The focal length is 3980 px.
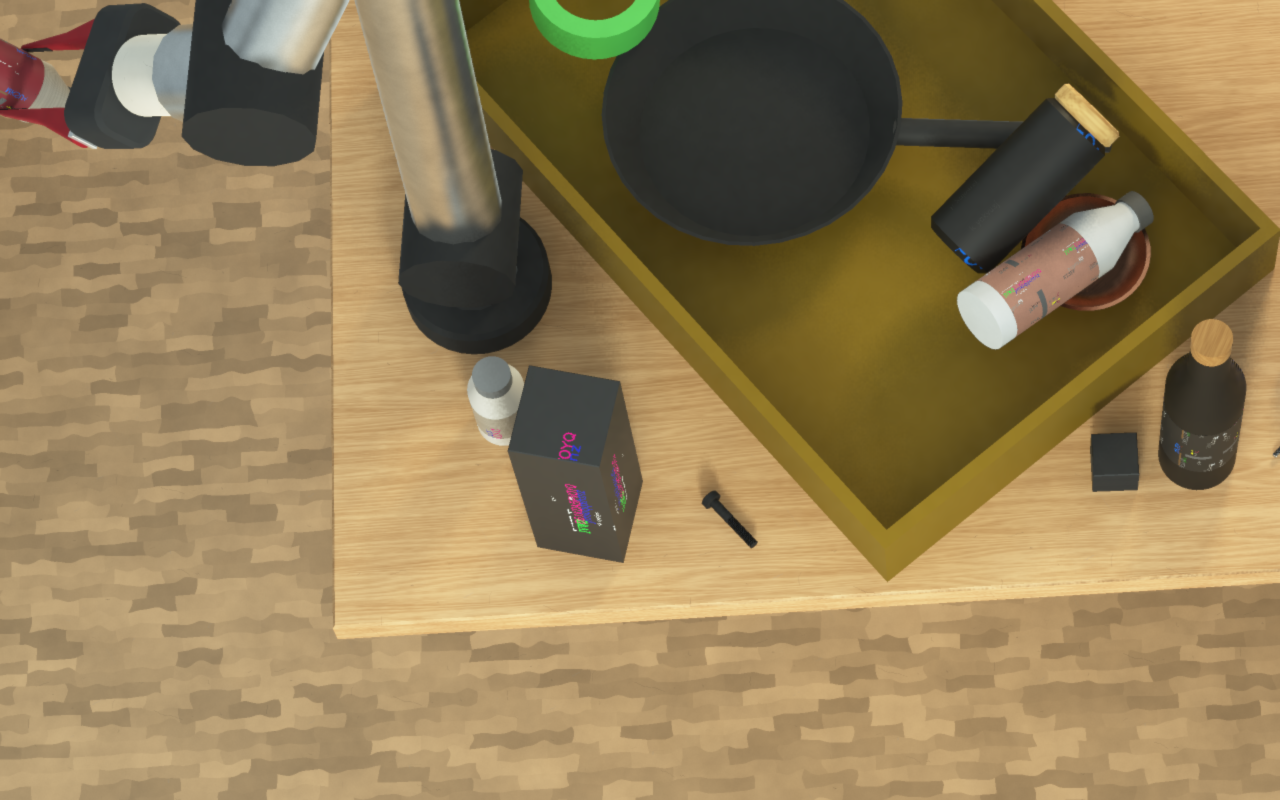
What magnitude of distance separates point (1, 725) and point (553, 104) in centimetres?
98.7

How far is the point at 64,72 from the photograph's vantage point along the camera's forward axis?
410.7 centimetres

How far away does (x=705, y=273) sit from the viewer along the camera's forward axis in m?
3.171

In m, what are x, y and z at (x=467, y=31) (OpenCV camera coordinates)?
(-0.142, -0.303, 3.270)

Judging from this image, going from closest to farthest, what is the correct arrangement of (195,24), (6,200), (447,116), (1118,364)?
1. (195,24)
2. (447,116)
3. (1118,364)
4. (6,200)

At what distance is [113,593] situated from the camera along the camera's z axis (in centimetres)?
388.7

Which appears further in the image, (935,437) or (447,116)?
(935,437)

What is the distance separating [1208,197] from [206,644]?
120.5 centimetres

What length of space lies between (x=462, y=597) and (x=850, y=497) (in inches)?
12.46

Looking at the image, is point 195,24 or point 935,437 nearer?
point 195,24

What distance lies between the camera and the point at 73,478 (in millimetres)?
3936

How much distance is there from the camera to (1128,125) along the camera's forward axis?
3165 millimetres

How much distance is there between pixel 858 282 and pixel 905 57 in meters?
0.202

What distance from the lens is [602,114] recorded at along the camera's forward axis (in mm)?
3181

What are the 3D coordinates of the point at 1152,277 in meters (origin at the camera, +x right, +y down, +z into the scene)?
(0.404, -0.097, 3.138)

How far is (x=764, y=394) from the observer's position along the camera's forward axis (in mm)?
3128

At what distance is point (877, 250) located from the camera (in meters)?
3.166
